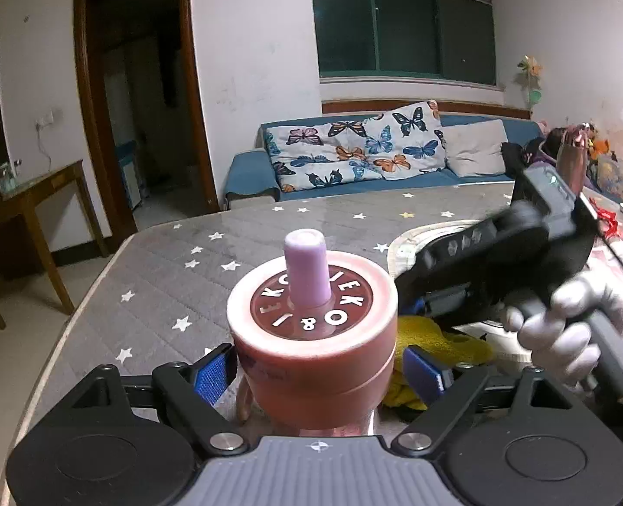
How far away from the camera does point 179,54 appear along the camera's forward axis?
3257 mm

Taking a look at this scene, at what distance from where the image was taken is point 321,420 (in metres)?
0.131

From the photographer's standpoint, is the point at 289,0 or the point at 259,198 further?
the point at 289,0

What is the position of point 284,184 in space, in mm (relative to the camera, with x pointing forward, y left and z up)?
(1830, 157, 394)

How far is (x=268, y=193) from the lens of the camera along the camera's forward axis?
140.0 centimetres

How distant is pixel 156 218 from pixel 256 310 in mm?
3138

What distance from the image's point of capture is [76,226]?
213.0 cm

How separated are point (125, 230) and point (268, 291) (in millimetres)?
2643

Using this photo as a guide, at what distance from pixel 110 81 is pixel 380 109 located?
3.281m

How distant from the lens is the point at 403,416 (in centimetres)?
21.9

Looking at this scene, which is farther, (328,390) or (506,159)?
(506,159)

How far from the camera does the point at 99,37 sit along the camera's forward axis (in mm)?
1745

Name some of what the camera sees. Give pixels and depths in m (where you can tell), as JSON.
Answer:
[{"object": "pink container", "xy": [315, 347], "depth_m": 0.117}, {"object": "yellow cloth", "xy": [441, 338]}, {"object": "table", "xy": [167, 277], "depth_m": 0.447}, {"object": "blue sofa", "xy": [250, 178], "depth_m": 1.492}]

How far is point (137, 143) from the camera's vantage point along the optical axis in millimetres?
3427

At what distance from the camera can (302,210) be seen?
62.9 cm

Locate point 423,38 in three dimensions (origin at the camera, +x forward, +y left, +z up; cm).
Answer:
(245.5, -104.2, 206.6)

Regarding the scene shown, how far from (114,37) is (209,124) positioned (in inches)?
101.57

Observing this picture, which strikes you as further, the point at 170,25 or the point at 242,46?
the point at 170,25
